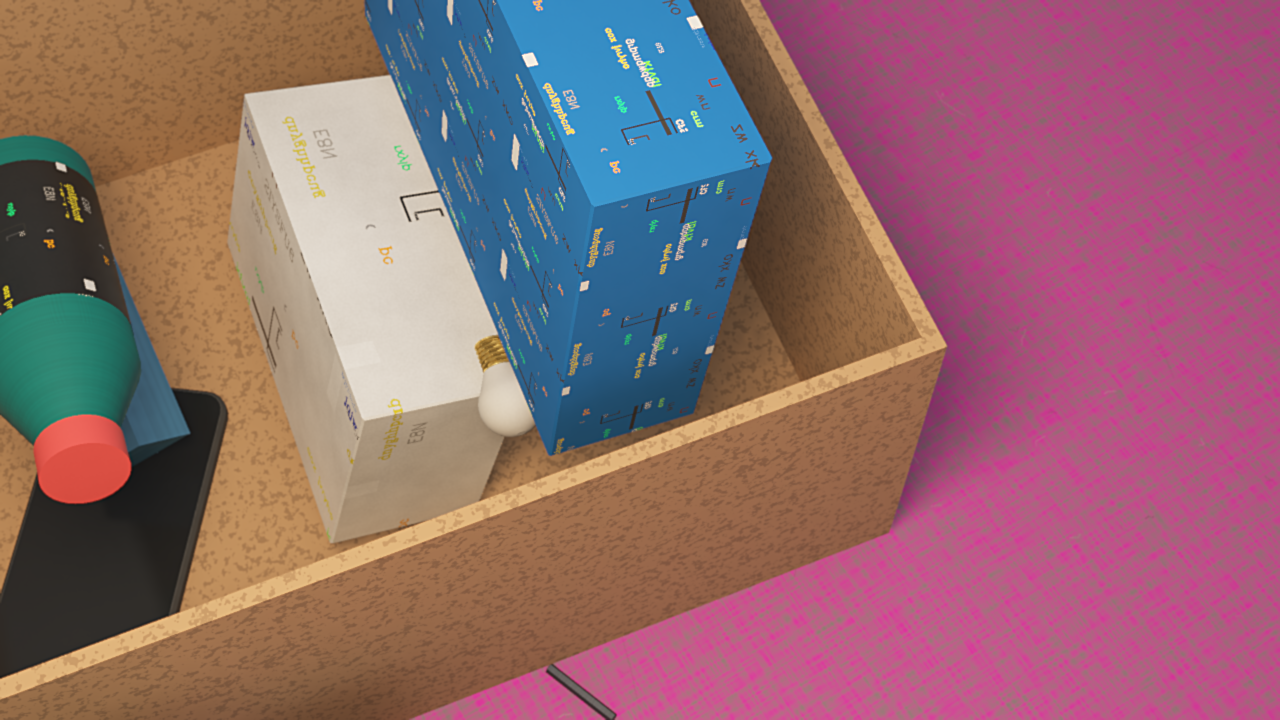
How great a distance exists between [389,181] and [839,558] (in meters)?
0.241

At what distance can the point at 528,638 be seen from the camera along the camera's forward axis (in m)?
0.676

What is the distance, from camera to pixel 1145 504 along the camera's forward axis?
2.435 feet

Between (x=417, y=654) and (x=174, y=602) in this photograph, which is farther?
(x=174, y=602)

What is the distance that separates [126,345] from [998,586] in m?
0.360

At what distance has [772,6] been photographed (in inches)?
34.02

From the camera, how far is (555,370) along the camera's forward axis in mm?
585

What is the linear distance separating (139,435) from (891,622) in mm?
314

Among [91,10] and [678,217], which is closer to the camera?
[678,217]

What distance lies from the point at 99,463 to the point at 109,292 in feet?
0.233

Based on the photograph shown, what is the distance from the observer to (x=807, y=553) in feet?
2.359

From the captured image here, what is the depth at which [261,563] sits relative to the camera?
0.732 m

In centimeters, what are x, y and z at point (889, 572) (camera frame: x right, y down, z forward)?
(10.4, 8.8, 73.0)

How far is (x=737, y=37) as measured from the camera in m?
0.675

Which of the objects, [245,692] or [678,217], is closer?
[678,217]

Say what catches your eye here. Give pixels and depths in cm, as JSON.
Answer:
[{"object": "bottle", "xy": [62, 322], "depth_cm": 60.5}, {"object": "bulb", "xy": [501, 392], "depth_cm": 63.8}]

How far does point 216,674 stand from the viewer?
0.585 m

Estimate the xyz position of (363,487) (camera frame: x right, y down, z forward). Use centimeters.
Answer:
(-10.7, 5.0, 68.2)
